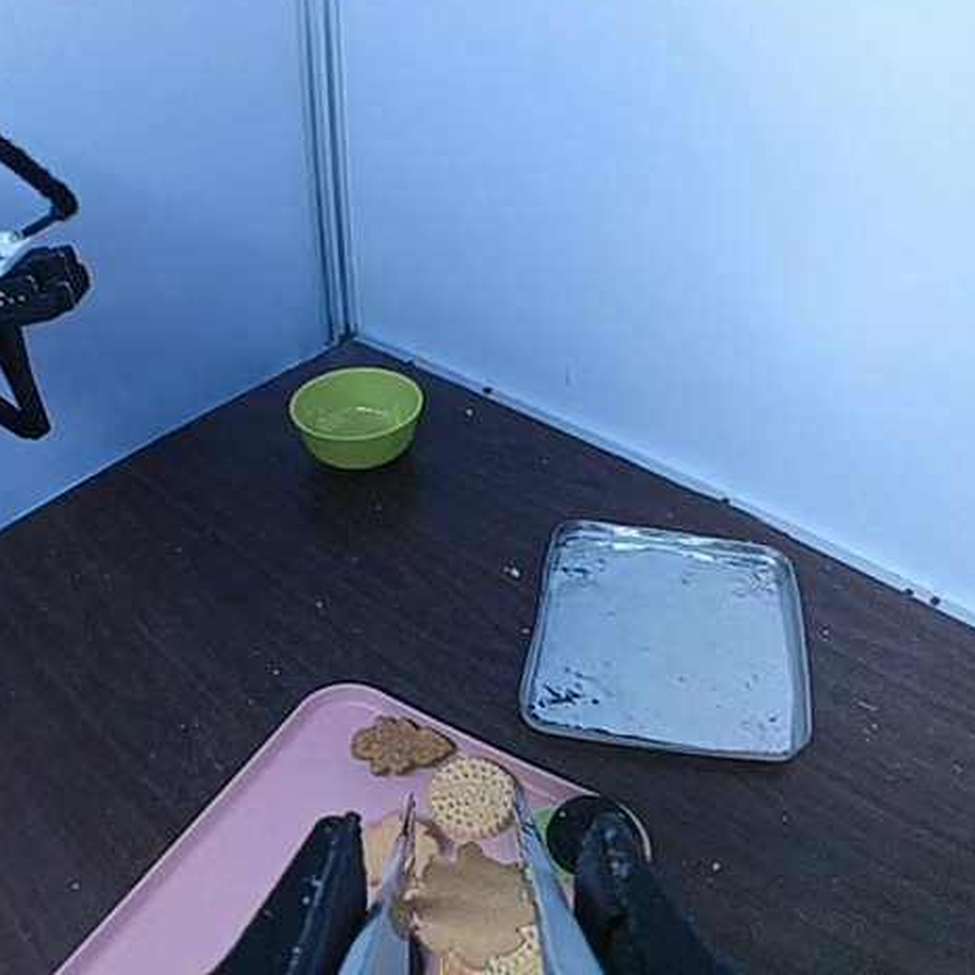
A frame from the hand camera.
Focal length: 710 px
Poking the silver tray at (669,635) so it moves toward the image's vertical centre line: left or right side?
=> Right
Would the gripper need to open wider for the brown flower cookie at (395,746) than for the silver tray at (669,635)?
=> No
If you were aiming the camera, would you swing it right or left to put the silver tray at (669,635) dead centre?
=> Right
Which would need a bigger patch of clear table to be put down, the brown flower cookie at (395,746) or the silver tray at (669,635)?
=> The silver tray
